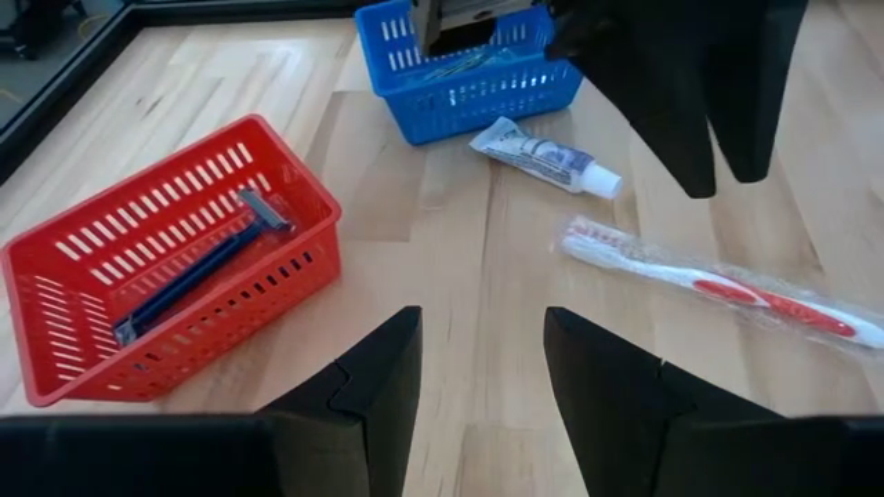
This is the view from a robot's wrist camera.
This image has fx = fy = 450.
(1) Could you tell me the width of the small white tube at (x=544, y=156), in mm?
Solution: The small white tube at (x=544, y=156): about 25 millimetres.
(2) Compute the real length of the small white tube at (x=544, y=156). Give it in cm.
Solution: around 9.9 centimetres
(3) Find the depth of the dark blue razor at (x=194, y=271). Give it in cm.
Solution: The camera is 26.9 centimetres from the dark blue razor at (x=194, y=271).
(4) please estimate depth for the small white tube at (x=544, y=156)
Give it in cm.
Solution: 27.9 centimetres from the camera.
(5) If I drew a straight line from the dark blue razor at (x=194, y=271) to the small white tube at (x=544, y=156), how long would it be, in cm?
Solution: Roughly 22.6 centimetres in a straight line.
